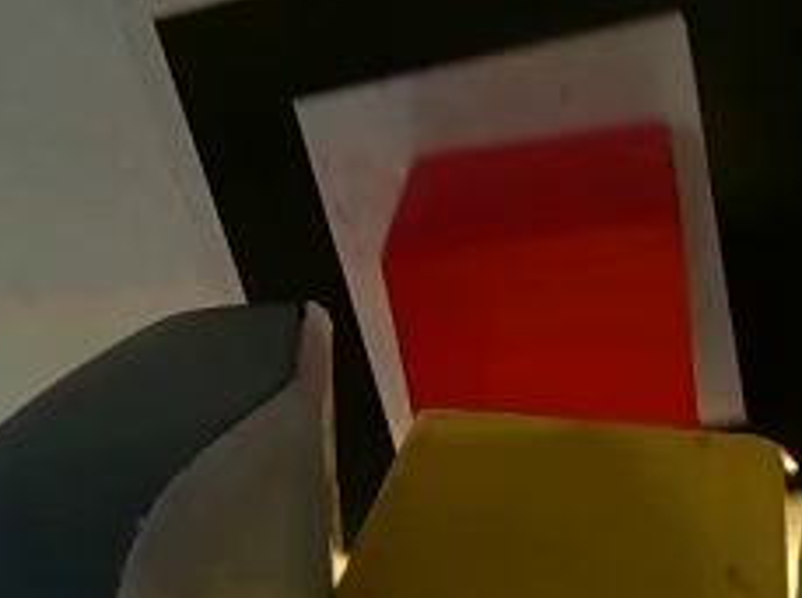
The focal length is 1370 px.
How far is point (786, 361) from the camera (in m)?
0.226
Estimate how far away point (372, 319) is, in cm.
23.5
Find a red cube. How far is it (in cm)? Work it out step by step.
Position in the image: (534, 253)
Edge pixels: (388, 293), (685, 273)
Size in pixels = √((685 - 388)² + (293 - 273)²) = 298 px
Actual size ≈ 4.0 cm
Distance = focal length · actual size / size in pixels = 1370 · 4.0 / 298 = 18.4 cm
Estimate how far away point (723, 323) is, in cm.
22.4
